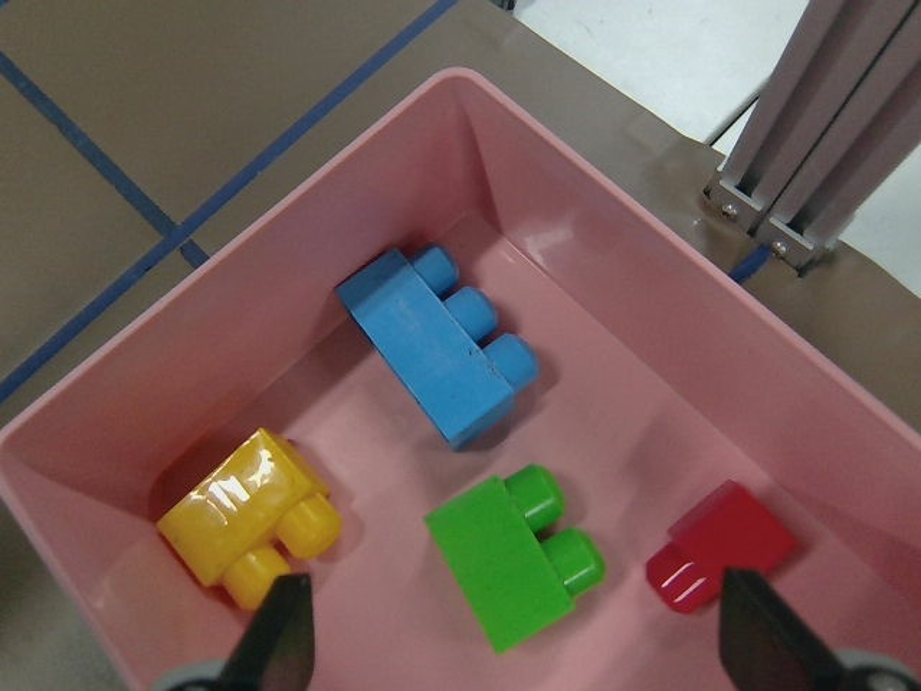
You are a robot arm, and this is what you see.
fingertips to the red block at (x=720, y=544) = 16.5 centimetres
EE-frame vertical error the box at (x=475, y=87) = 15.1 centimetres up
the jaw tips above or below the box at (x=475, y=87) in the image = below
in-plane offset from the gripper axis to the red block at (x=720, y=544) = 9.9 centimetres right / 4.2 centimetres down
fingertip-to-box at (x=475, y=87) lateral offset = 0.7 centimetres left
